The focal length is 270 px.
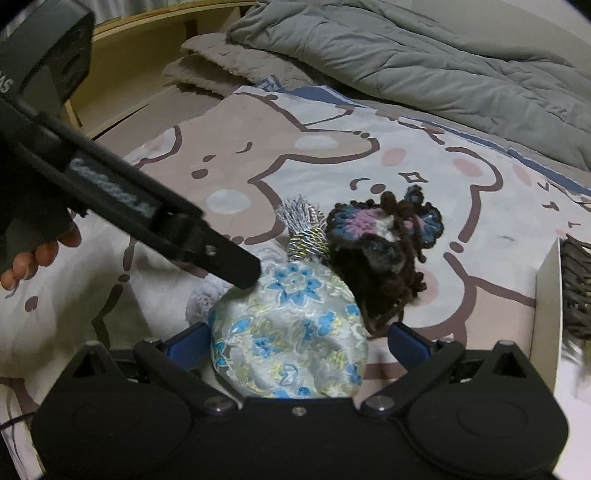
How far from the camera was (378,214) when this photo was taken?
0.172 m

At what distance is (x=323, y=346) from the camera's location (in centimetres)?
12.2

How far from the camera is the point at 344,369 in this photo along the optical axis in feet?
0.384

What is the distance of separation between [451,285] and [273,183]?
223 millimetres

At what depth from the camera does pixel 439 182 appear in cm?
29.4

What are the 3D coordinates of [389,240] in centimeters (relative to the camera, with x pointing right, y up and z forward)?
(5.3, 1.0, 16.1)

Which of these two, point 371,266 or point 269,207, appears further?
point 269,207

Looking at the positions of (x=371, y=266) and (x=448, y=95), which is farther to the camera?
(x=448, y=95)

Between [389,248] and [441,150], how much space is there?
27.8cm

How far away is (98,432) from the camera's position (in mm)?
36

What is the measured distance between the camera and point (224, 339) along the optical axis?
123 millimetres

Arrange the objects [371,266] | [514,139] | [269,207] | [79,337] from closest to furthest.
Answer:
[371,266] → [79,337] → [269,207] → [514,139]

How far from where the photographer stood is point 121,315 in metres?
0.202

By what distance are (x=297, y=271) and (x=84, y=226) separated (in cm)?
33.3

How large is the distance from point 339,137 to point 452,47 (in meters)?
0.609

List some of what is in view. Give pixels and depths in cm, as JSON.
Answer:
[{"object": "glossy flowered pouch", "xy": [292, 332], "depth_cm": 12.5}]

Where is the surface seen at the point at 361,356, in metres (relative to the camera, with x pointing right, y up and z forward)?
(0.028, -0.048, 0.123)

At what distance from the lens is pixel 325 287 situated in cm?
14.2
